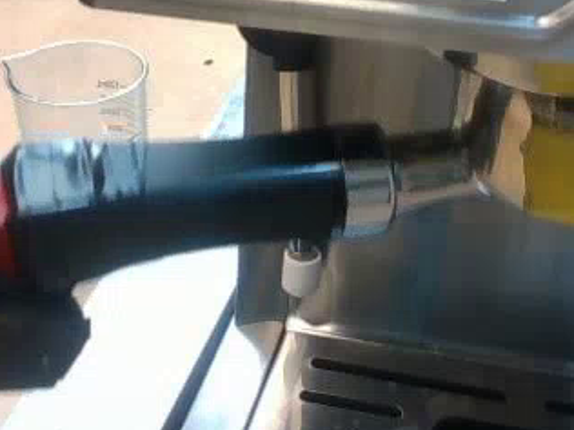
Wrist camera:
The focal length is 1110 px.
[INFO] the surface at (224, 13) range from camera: 8.2 inches
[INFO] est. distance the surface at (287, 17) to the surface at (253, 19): 0.3 inches
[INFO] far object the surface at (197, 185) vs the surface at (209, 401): The surface at (209, 401)
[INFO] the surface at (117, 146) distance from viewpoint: 9.7 inches
